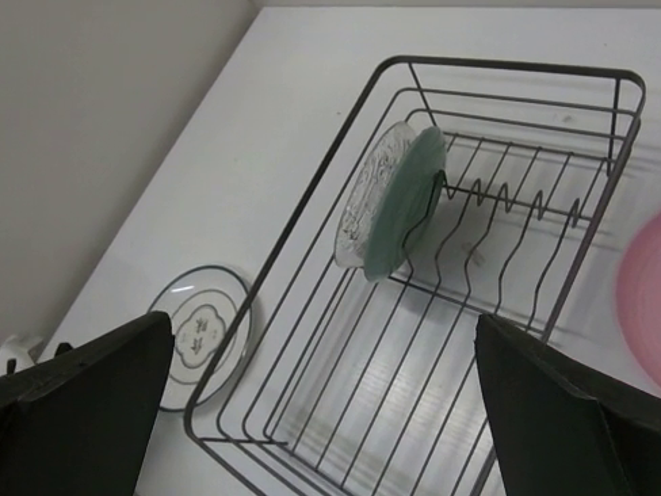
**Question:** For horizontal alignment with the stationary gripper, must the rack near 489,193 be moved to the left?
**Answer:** yes

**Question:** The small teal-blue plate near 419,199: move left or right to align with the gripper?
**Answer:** left

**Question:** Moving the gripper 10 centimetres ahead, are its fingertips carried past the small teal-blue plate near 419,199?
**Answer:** no

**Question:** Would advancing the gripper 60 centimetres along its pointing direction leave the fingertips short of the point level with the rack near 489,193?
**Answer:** no

